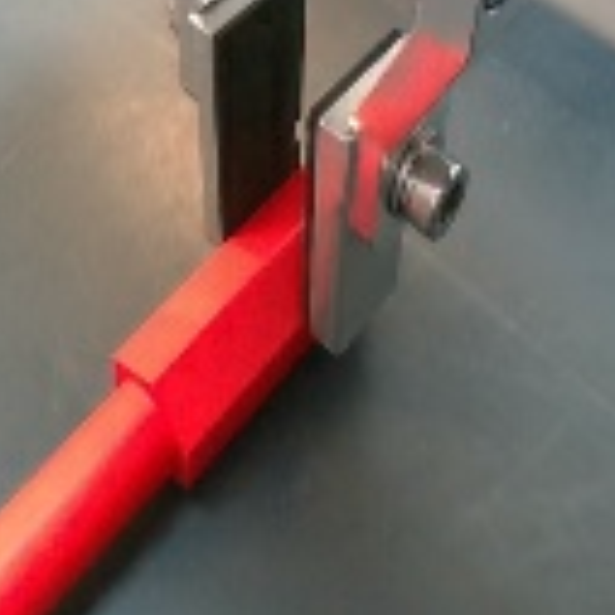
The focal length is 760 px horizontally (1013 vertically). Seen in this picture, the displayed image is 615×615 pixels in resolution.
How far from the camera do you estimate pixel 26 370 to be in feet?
0.504

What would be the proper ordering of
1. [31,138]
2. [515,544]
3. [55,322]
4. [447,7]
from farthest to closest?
[31,138] → [55,322] → [515,544] → [447,7]

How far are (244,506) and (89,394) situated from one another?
3.8 cm

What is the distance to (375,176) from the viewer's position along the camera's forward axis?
0.127 metres

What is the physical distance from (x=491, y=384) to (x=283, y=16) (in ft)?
0.222

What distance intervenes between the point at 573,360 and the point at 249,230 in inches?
2.74

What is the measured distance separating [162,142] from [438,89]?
87 mm

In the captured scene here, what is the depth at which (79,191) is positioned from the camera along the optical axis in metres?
0.181

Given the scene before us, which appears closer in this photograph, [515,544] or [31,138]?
[515,544]

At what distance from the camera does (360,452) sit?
14.6 cm

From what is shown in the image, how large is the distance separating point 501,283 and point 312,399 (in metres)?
0.048

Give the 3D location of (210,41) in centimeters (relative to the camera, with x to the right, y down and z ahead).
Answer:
(-1.7, -3.4, 13.2)

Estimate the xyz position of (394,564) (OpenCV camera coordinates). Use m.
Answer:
(0.016, 0.035, 0.134)

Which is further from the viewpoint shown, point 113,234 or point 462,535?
point 113,234

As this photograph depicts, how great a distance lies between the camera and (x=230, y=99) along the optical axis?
0.143 metres

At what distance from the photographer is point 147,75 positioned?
0.203m

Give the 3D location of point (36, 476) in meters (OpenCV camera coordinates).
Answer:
(-0.050, 0.023, 0.135)

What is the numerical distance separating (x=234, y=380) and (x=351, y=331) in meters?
0.025

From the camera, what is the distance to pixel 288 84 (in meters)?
0.155

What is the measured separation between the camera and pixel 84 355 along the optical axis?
6.14 inches

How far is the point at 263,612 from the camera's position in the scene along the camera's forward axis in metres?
0.128

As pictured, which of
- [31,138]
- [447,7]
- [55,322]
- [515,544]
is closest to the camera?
[447,7]
